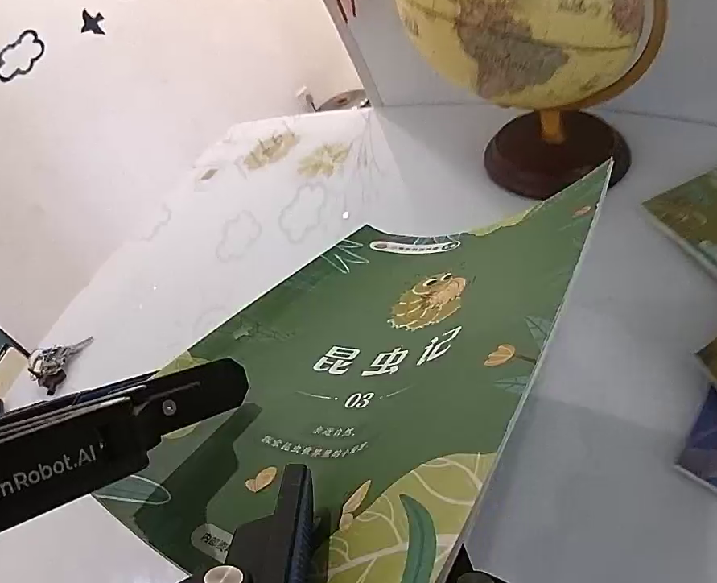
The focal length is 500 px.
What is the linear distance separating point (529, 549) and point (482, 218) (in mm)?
263

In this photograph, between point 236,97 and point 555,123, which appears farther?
point 236,97

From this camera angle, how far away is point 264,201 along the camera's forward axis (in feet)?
1.787

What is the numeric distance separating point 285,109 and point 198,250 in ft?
4.909

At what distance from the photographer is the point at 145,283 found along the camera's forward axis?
1.724ft

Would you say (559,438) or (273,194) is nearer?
(559,438)

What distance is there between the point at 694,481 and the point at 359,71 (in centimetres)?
55.1

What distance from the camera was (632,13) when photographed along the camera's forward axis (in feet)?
0.832

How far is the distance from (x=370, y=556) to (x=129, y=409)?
0.220 feet

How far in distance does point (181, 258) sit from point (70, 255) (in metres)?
0.983

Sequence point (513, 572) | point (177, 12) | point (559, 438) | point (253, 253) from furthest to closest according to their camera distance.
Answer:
point (177, 12), point (253, 253), point (559, 438), point (513, 572)

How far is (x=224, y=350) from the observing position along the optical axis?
207 millimetres

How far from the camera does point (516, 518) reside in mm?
233

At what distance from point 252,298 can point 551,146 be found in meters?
0.299

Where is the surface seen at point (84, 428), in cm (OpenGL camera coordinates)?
(-6.3, -3.0, -9.8)

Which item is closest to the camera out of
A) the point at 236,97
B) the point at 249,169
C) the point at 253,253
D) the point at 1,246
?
the point at 253,253

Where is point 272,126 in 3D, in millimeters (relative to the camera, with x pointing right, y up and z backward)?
(-124, 247, -699)

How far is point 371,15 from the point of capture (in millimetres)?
498

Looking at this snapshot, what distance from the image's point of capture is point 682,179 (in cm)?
35.1

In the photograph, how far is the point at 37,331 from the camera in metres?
1.235

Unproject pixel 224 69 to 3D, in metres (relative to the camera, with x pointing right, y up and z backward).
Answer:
(-0.461, 0.802, -1.598)

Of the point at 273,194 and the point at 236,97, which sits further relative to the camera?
the point at 236,97

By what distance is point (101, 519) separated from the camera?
321 millimetres
